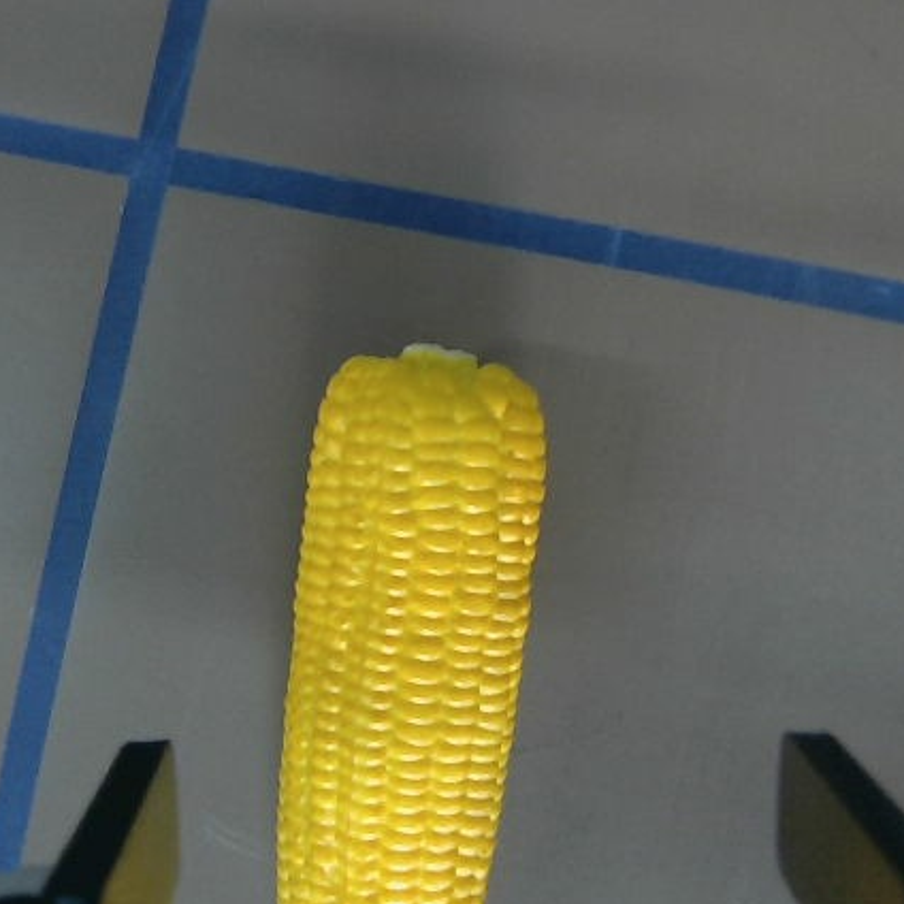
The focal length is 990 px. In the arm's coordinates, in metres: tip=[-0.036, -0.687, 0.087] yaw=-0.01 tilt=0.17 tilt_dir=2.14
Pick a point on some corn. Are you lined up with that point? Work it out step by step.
Corn: at (431, 446)
Where the gripper would land: (471, 706)
Gap right in the picture ≈ -0.008 m
Gap up in the picture ≈ 0.051 m
Picture right, in the arm's axes = (cos(yaw), sin(yaw)) = (cos(-0.01), sin(-0.01)) = (1.000, -0.010)
Picture up, in the arm's axes = (-sin(yaw), cos(yaw)) = (0.010, 1.000)
Move = gap right × picture right + gap up × picture up = -0.008 × (1.000, -0.010) + 0.051 × (0.010, 1.000) = (-0.007, 0.051) m
Goal = tip + move = (-0.036, -0.687) + (-0.007, 0.051) = (-0.043, -0.636) m
Distance to move = √((-0.007)² + 0.051²) = 0.051 m
Lined up (within 0.02 m)? 0.051 ≥ 0.02, so no
